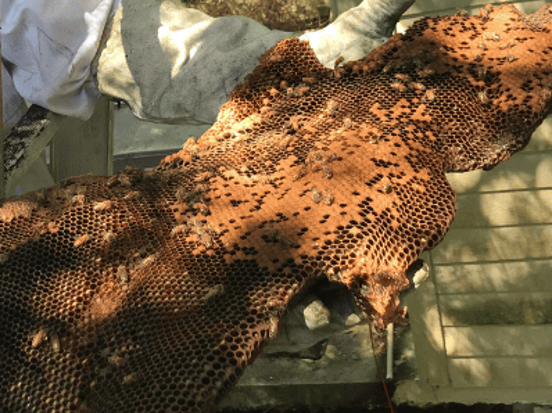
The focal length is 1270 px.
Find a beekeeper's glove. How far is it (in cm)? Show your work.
Pixel: (222, 49)
Opposite edges: (97, 76), (411, 4)
Span in the image = √((411 − 97)² + (76 − 4)²) = 322 px
Real span ≈ 40.7 cm
Depth = focal length × real span / span in the image = 1270 × 40.7 / 322 = 160.5 cm
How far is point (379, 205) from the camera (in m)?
1.275
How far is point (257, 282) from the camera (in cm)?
121.9
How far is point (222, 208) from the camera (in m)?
1.295
